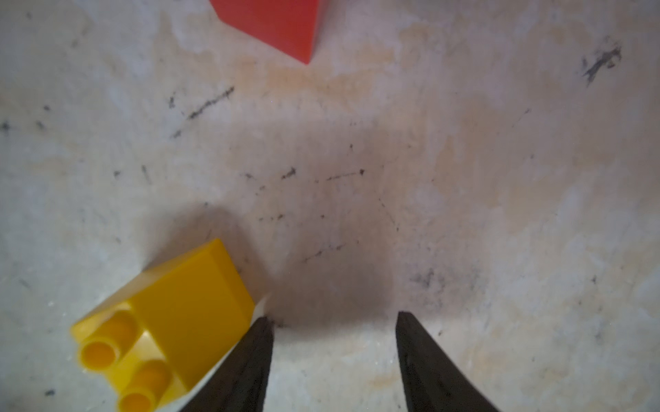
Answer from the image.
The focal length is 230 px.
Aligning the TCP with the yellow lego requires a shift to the left.
